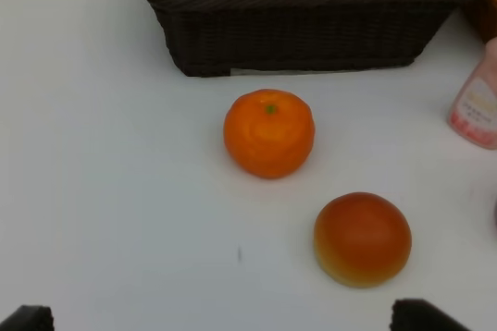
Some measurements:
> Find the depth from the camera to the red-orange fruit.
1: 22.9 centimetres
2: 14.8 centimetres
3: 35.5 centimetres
3
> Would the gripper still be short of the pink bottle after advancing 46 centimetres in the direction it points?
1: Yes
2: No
2
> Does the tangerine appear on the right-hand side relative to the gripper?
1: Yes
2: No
1
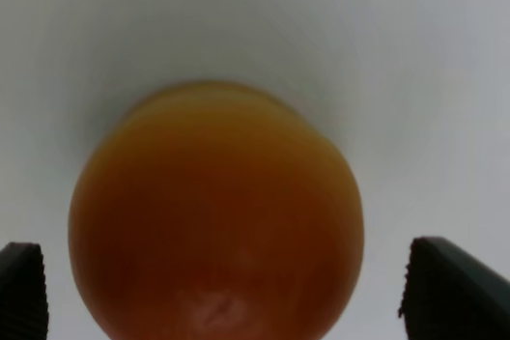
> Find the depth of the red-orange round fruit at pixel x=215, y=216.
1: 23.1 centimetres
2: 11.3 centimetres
2
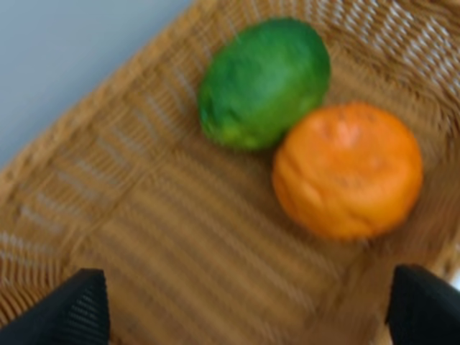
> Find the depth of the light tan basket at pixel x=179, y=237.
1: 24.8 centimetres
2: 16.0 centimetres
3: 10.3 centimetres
1
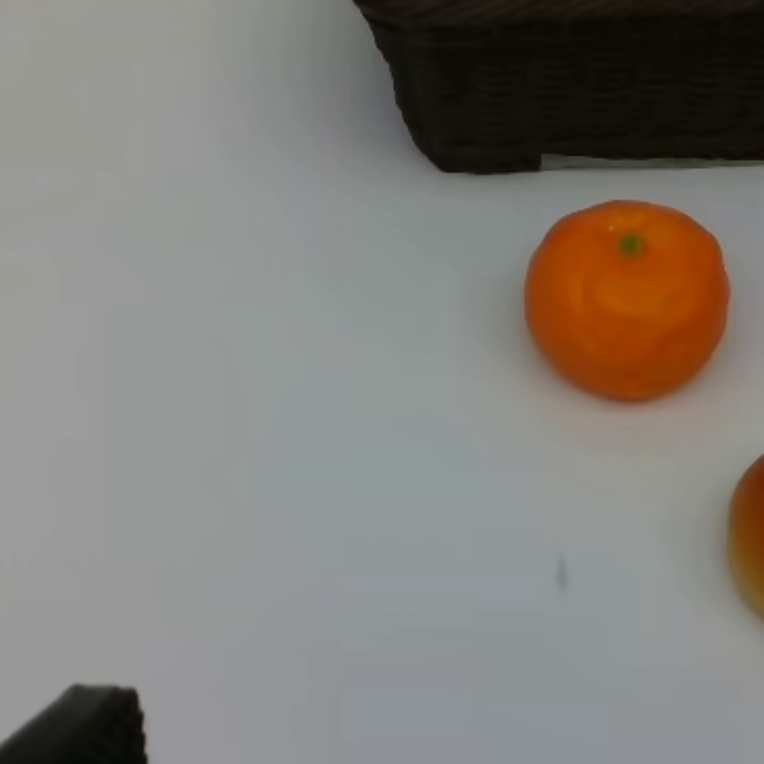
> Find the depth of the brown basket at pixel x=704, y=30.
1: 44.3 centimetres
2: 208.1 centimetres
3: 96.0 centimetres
1
